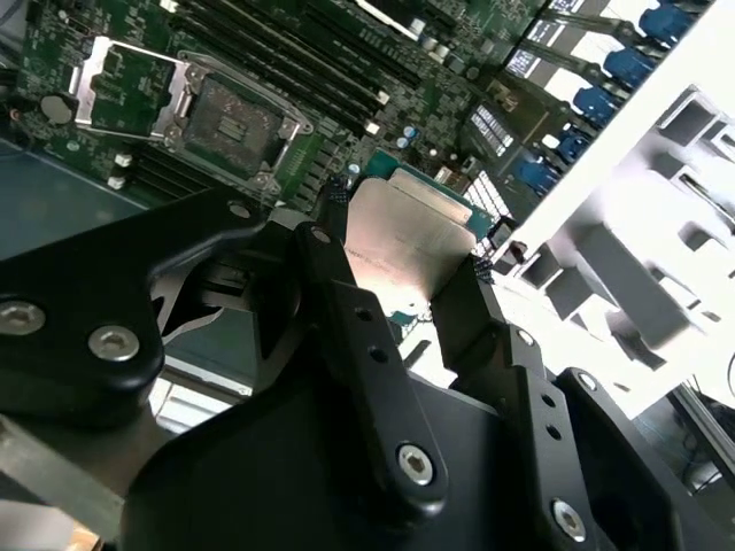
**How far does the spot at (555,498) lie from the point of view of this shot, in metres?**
0.069 m.

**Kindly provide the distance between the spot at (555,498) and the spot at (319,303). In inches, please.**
2.0 in.

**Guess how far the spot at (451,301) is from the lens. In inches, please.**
5.8 in.

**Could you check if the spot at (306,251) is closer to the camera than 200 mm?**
Yes.

